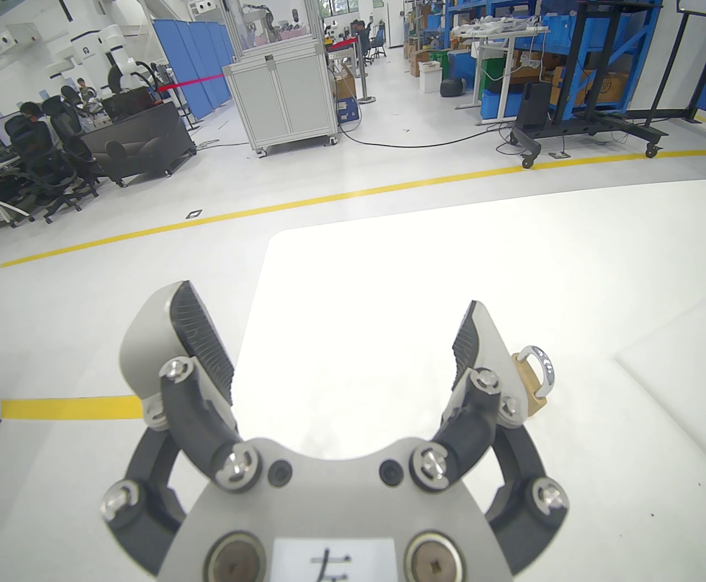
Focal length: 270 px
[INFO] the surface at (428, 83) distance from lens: 3.84 meters.
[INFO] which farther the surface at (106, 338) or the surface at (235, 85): The surface at (235, 85).
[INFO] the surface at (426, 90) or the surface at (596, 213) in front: The surface at (596, 213).
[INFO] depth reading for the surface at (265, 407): 0.27 meters.
